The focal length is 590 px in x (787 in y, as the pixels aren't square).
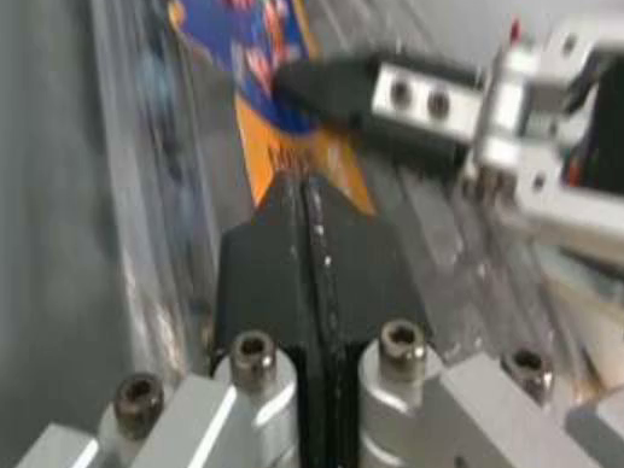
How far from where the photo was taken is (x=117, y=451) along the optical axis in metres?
0.08

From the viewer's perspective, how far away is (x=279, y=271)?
0.11 metres

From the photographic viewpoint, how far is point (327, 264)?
0.11 m

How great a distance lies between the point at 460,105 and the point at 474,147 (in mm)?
10

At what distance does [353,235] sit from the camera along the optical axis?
0.376 ft

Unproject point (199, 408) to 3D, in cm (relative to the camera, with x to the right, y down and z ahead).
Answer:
(-1.5, 1.7, 7.9)

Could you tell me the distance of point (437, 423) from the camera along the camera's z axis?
0.272 ft

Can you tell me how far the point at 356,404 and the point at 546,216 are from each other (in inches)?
2.76

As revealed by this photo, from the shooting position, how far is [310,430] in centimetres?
9.7

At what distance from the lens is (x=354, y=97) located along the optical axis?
174mm

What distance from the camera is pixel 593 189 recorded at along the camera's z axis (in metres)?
0.14

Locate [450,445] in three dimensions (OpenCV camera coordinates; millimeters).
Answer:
(18, 21, 81)

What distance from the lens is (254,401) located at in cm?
8.7

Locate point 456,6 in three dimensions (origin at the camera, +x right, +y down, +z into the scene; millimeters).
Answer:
(72, -86, 298)
